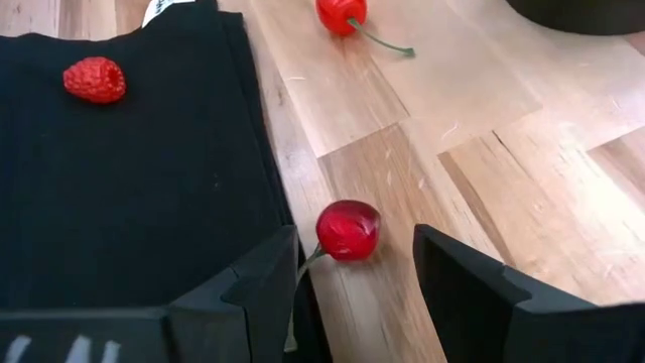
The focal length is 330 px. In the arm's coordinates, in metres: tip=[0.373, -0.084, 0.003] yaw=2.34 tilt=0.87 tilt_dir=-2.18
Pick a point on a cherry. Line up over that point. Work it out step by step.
Cherry: pixel (347, 229)
Where the gripper would land: (360, 238)
Error right in the image ≈ -0.004 m
Error up in the image ≈ 0.002 m
Image right, in the arm's axes = (cos(yaw), sin(yaw)) = (cos(2.34), sin(2.34)) = (-0.696, 0.718)
Image up, in the arm's axes = (-sin(yaw), cos(yaw)) = (-0.718, -0.696)
Move = error right · image right + error up · image up = -0.004 · (-0.696, 0.718) + 0.002 · (-0.718, -0.696) = (0.001, -0.004) m
New position = tip + move = (0.373, -0.084) + (0.001, -0.004) = (0.374, -0.088) m
Distance to move = √(0.001² + (-0.004)²) = 0.004 m
Lined up to begin with (within 0.02 m)? 0.004 < 0.02, so yes
